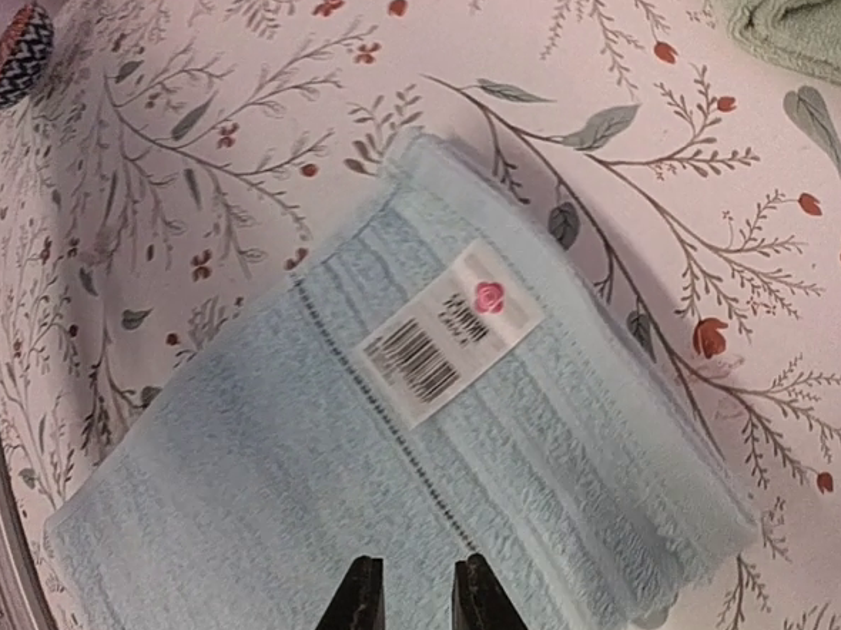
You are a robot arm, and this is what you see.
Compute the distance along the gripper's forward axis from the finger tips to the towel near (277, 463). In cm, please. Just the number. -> 6.4
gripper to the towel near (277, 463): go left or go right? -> left
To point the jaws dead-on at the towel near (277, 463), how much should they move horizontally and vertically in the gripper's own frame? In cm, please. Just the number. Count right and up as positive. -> -4.8, -2.6
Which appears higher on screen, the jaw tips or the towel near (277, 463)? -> the towel near (277, 463)
